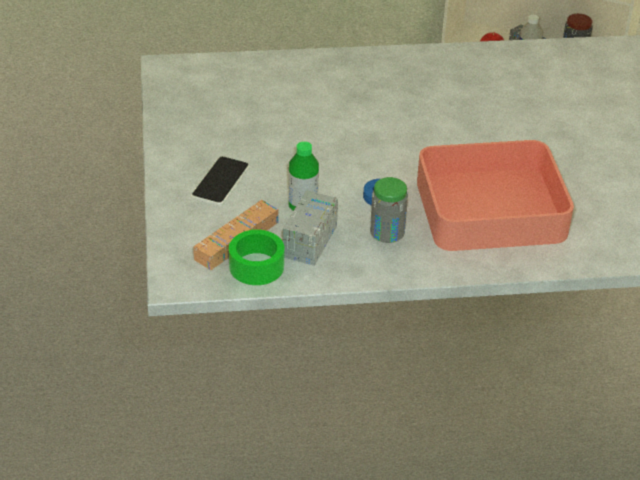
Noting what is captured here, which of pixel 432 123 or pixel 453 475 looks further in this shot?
pixel 453 475

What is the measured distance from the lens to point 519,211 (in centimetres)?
268.5

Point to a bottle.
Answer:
(302, 174)

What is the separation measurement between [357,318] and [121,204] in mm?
813

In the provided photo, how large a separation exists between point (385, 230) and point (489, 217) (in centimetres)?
22.6

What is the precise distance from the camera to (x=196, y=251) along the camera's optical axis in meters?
2.535

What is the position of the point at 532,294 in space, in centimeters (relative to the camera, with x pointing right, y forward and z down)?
(57.6, 371.3, 14.8)

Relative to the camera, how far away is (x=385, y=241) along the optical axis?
8.525 feet

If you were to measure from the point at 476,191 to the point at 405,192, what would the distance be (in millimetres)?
241

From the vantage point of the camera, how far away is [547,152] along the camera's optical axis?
8.937 feet

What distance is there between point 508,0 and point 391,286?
1.817 metres

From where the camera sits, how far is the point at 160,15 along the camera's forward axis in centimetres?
474.1

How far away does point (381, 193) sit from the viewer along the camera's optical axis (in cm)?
253.7

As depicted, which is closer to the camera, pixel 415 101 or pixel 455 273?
pixel 455 273

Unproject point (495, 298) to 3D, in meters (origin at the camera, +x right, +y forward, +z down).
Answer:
(0.474, 3.697, 0.158)

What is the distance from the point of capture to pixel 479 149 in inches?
107.88

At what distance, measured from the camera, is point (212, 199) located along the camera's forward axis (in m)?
2.681

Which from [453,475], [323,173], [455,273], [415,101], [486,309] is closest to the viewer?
[455,273]
